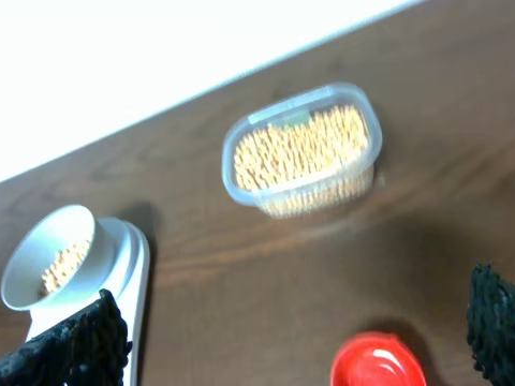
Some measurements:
- Measure the sideways offset of the red plastic scoop from the jaws.
- About 6.6cm right, I think.
- If the gripper moves 40cm in the direction it points, is it still short of the bowl @ (69, 226), or not? Return a boolean.
- false
- Tell me the gap between the fingertips and the scale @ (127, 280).
- It measures 34.5cm.
